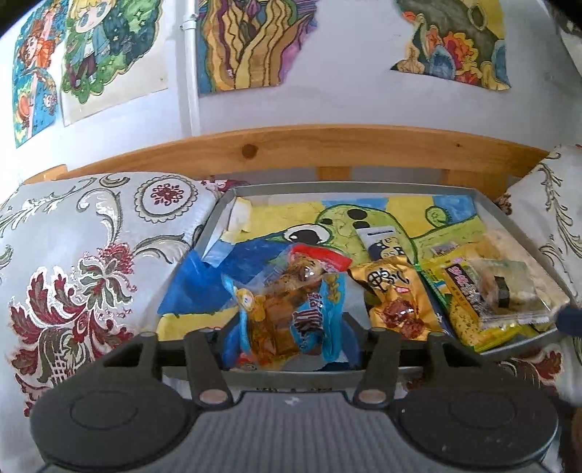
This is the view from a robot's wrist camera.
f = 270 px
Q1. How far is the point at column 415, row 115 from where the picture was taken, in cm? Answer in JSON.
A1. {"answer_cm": 35.0}

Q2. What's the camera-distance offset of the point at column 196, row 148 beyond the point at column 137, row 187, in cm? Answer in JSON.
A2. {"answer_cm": 7.5}

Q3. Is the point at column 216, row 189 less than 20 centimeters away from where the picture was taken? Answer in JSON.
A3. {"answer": false}

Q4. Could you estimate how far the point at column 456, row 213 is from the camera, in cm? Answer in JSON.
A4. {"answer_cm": 31.7}

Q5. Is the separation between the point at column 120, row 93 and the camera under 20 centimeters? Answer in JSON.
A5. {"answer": false}

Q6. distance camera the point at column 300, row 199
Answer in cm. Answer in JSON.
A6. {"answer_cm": 34.8}

